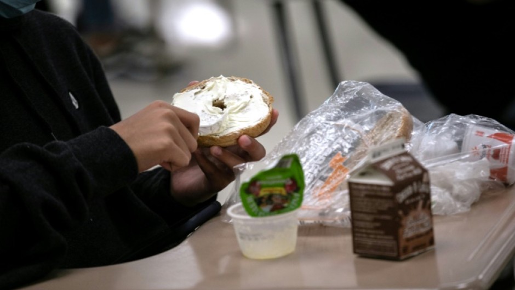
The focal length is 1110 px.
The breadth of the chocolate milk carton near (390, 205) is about 2.6 inches.
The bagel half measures 3.0 inches across.
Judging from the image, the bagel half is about 4.3 inches long.
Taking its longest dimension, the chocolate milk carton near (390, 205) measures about 3.8 inches.
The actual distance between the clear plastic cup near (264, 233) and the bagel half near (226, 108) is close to 10.7 inches.
